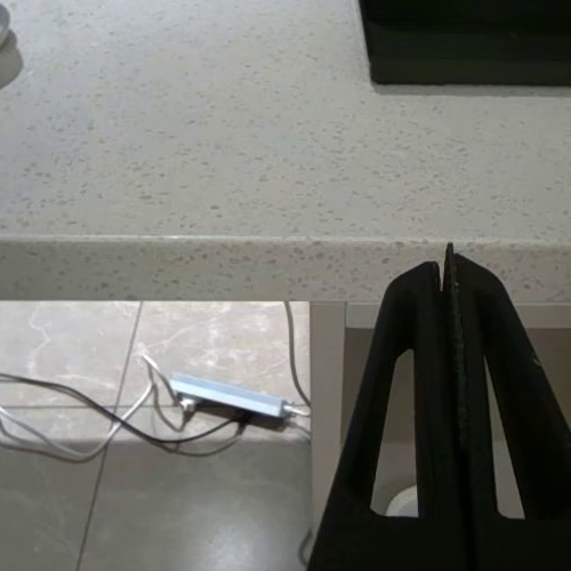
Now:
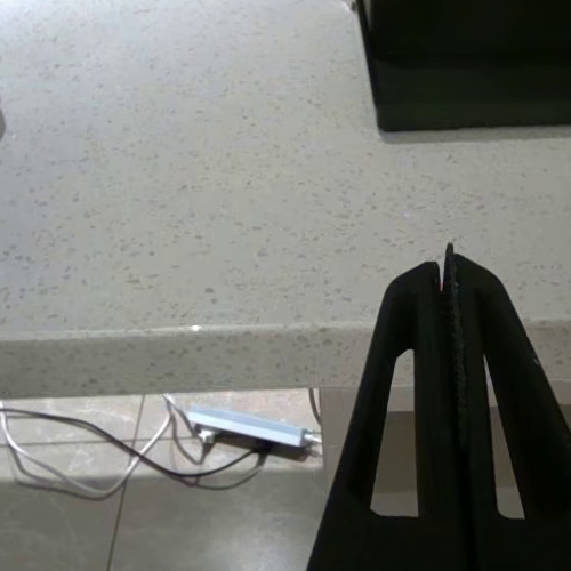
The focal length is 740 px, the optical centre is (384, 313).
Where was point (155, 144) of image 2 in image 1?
[165, 83]
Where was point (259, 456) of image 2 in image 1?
[239, 425]
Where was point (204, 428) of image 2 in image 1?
[186, 397]
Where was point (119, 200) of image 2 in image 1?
[132, 129]
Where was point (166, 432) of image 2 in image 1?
[147, 400]
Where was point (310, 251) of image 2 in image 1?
[306, 179]
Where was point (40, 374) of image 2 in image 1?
[57, 278]
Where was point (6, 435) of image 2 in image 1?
out of view
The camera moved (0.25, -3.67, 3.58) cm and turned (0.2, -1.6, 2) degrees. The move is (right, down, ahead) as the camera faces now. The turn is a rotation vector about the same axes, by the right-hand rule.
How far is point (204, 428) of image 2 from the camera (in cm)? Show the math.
Match in image 1: (186, 397)
Lens distortion: small
Corrected for the turn = (186, 397) rotated by (-0.2, 1.6, -2) degrees = (211, 405)
Shift in y = 405 - 428 = -23 px
Pixels from centre = 405 - 313 = 92 px
Depth = (focal length * move down - pixels from centre * move ahead) / shift = (740 * (-3.67) - 92 * 3.58) / (-23) = (-2715.8 - 329.36) / (-23) = -3045.16 / (-23) = 132.4 cm
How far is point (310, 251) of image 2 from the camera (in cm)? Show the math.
Match in image 1: (306, 179)
Lens distortion: small
Corrected for the turn = (306, 179) rotated by (-0.2, 1.6, -2) degrees = (322, 184)
Shift in y = 184 - 251 = -67 px
Pixels from centre = 184 - 313 = -129 px
Depth = (focal length * move down - pixels from centre * move ahead) / shift = (740 * (-3.67) - (-129) * 3.58) / (-67) = (-2715.8 - (-461.82)) / (-67) = -2253.98 / (-67) = 33.6 cm
